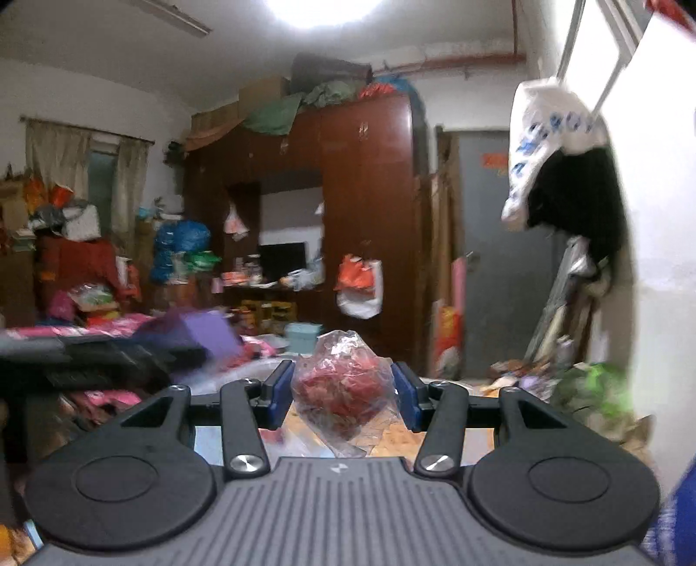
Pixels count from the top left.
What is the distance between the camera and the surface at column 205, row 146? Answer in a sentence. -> The camera is 10.2 feet from the surface at column 205, row 146.
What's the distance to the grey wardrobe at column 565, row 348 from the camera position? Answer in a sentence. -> There isn't a grey wardrobe in this view.
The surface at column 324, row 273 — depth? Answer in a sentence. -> I'd say 8.6 feet.
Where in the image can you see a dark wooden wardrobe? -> column 357, row 218
